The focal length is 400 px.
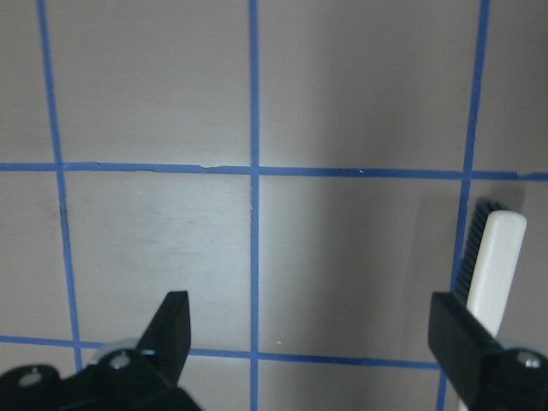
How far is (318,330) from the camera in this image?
50.4cm

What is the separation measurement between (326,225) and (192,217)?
0.533 ft

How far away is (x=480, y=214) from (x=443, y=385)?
22.5 cm

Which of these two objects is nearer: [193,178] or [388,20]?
[388,20]

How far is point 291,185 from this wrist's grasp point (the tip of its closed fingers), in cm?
31.6

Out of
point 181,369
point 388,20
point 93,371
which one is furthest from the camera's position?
point 388,20

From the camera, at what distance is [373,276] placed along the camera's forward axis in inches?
19.07

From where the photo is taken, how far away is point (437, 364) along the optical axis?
1.642 ft

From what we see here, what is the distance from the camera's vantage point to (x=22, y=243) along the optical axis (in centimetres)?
51.1

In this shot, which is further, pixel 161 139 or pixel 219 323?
pixel 219 323

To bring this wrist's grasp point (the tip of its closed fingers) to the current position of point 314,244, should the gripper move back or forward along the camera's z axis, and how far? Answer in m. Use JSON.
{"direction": "forward", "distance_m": 0.323}

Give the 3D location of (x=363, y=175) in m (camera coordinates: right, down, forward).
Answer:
(0.095, -0.033, 0.461)

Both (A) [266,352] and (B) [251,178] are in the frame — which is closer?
(B) [251,178]

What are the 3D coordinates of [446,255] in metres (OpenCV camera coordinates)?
(0.195, 0.061, 0.472)

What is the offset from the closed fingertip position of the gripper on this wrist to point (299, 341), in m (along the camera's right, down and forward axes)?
(0.012, 0.136, 0.350)

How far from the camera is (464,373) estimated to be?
118 millimetres

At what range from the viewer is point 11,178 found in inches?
19.45

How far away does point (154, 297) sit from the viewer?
51.2 cm

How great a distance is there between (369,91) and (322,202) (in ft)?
0.444

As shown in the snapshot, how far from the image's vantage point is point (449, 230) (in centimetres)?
46.6

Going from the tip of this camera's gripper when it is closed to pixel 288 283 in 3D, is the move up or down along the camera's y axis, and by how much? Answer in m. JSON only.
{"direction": "down", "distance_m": 0.060}

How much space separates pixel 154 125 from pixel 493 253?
1.301 ft

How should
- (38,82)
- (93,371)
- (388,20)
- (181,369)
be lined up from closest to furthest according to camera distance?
(93,371) < (181,369) < (388,20) < (38,82)

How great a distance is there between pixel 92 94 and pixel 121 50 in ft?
0.205

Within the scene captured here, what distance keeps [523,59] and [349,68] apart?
0.182 metres

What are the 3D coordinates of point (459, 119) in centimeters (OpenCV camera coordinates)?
(19.6, -9.3, 44.0)

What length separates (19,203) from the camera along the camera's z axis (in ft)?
1.641
